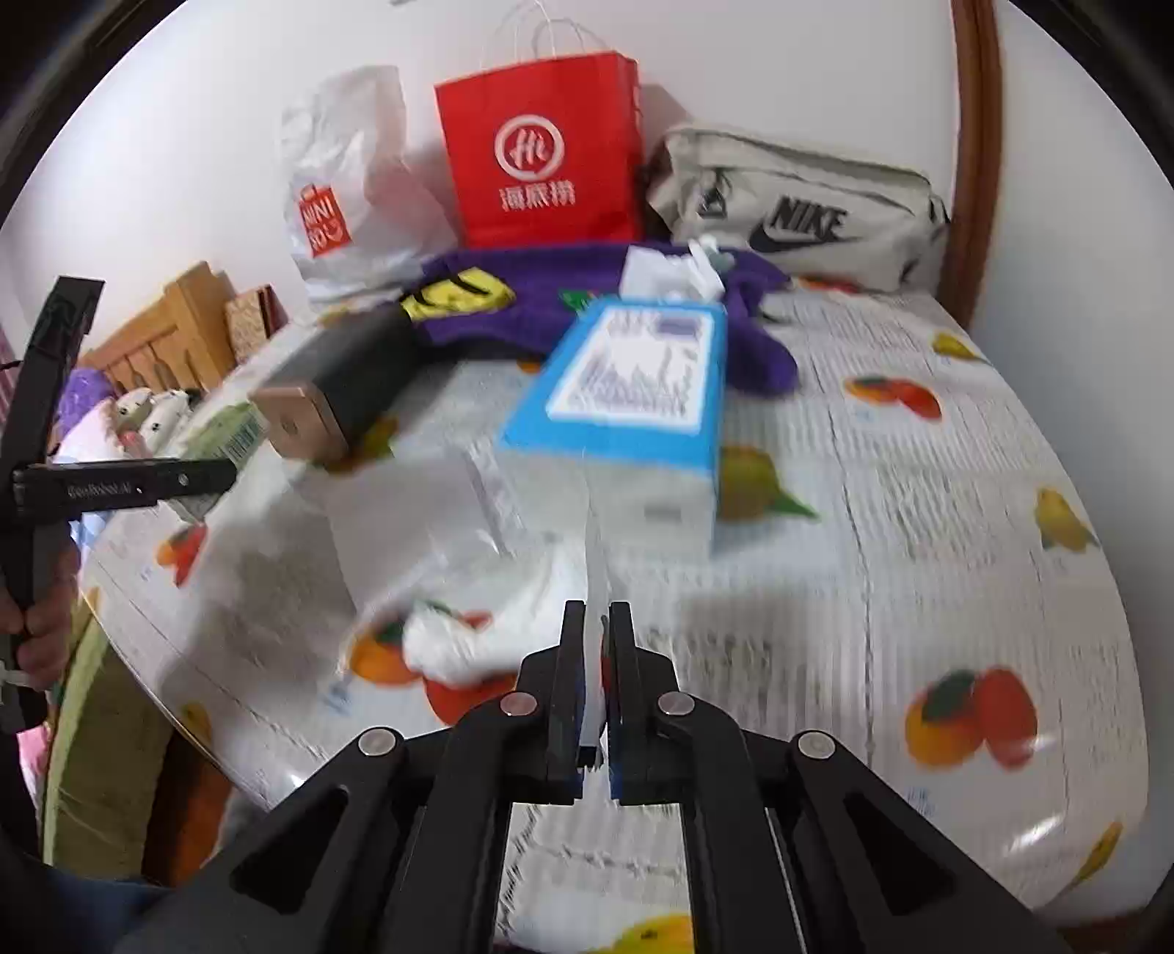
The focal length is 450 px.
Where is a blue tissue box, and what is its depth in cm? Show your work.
Position in the image: (617, 428)
Endpoints: (511, 418), (719, 432)
Span in pixels = √((719 − 511)² + (432 − 418)²) = 208 px
True span ≈ 8.6 cm
Distance = focal length × true span / span in pixels = 450 × 8.6 / 208 = 18.6 cm
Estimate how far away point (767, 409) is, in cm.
27.6
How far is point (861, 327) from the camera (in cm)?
36.1
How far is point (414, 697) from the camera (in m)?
0.164
